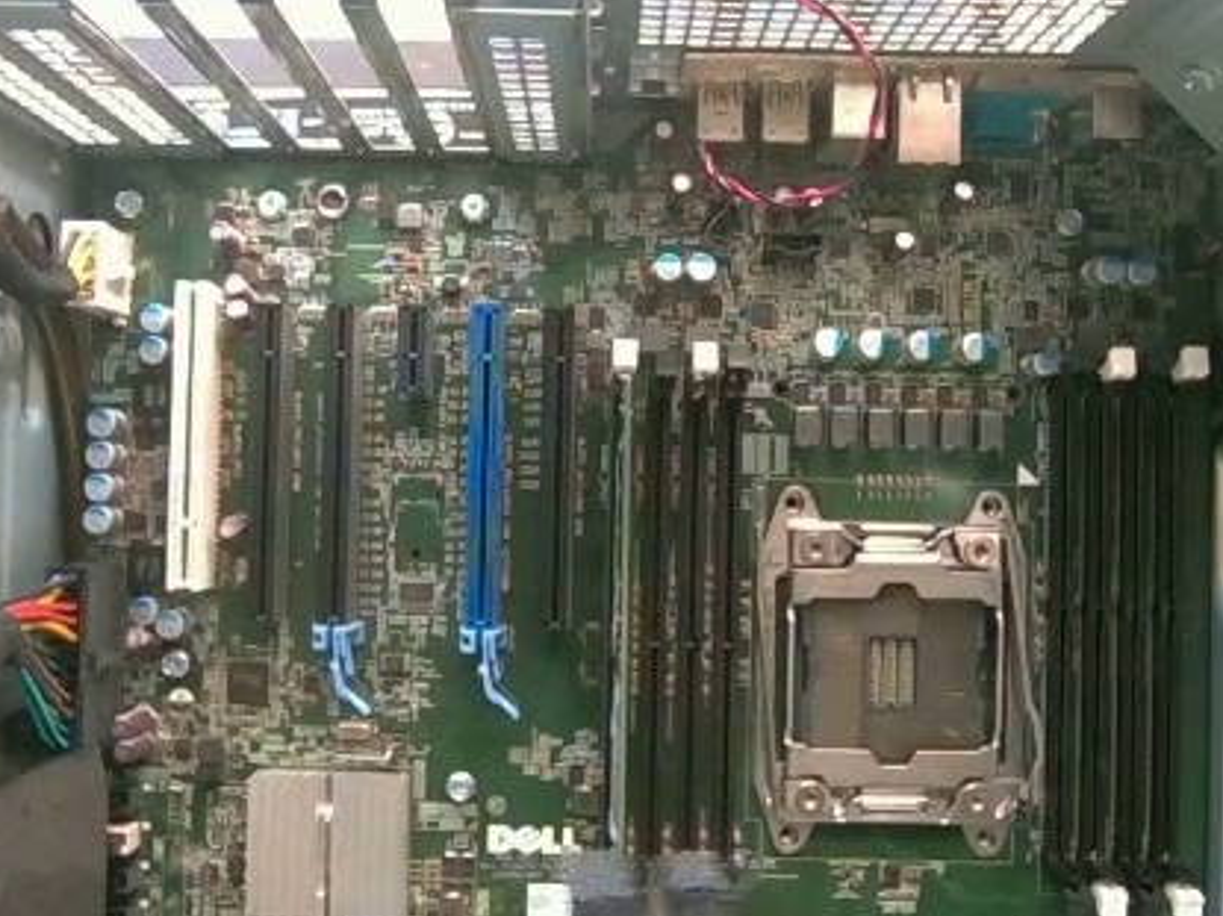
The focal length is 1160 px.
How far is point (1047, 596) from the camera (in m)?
0.329
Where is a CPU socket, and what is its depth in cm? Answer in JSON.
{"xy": [885, 687], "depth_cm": 32.7}
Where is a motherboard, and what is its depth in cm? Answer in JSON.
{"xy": [608, 505], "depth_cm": 33.2}
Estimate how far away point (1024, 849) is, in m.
0.328
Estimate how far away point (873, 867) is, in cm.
32.8
